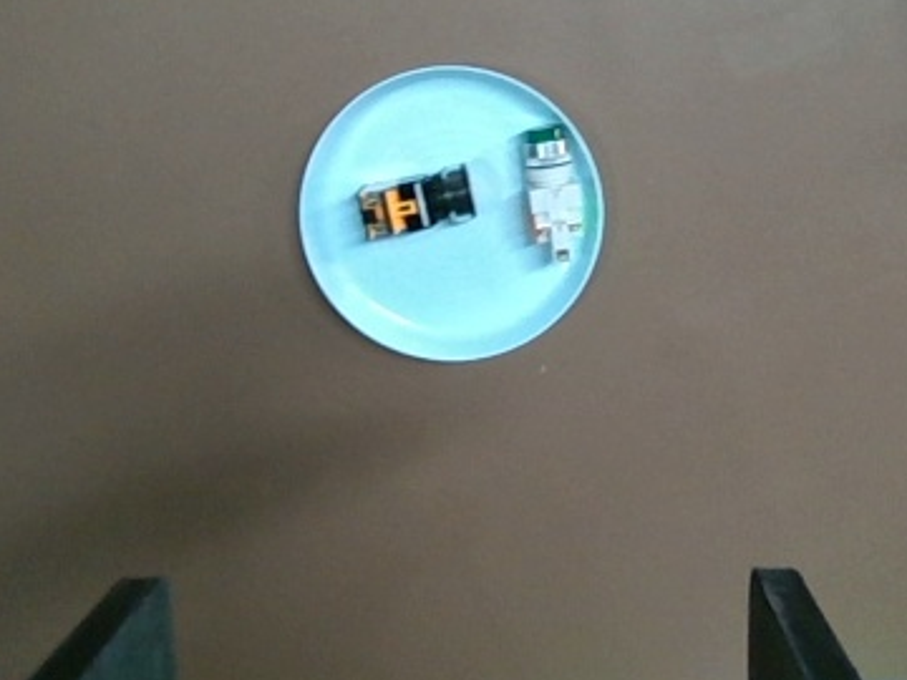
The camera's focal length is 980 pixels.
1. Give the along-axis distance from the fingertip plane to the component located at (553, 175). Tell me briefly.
Something like 420 millimeters.
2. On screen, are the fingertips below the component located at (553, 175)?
Yes.
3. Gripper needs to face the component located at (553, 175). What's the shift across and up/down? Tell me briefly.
Move the gripper 23 millimeters to the right and 55 millimeters up.
